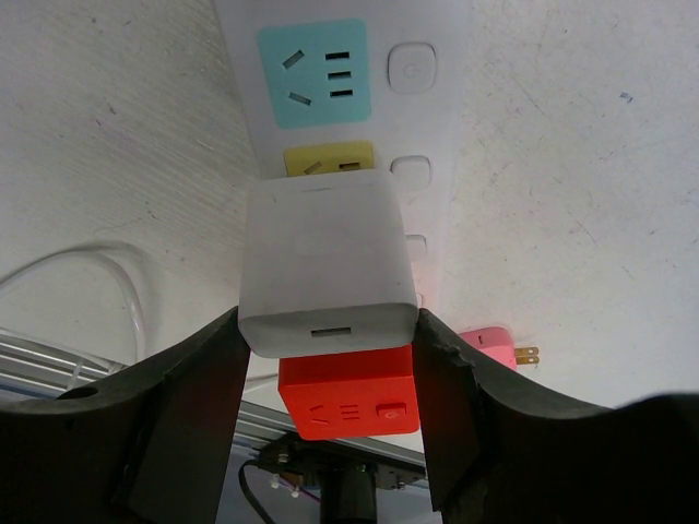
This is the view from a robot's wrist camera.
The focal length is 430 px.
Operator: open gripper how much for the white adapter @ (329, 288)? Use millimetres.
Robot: about 52 millimetres
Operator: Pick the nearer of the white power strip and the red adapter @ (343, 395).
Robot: the white power strip
